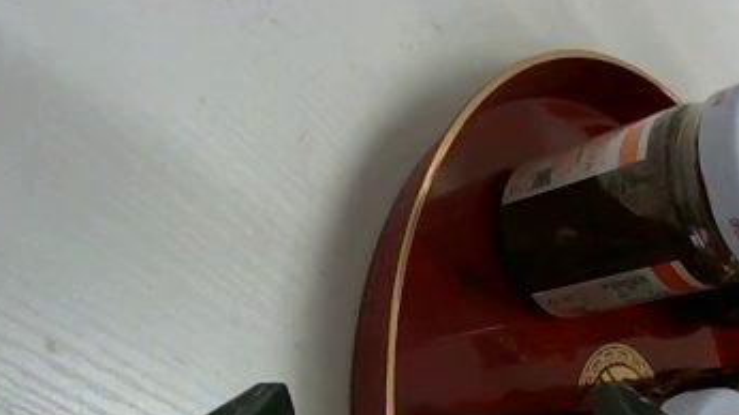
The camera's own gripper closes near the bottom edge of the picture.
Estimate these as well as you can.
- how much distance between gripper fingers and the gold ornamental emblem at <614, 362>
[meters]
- 0.209 meters.
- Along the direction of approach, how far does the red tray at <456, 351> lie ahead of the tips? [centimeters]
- 8.4 centimeters.
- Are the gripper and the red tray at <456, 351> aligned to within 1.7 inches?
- No.
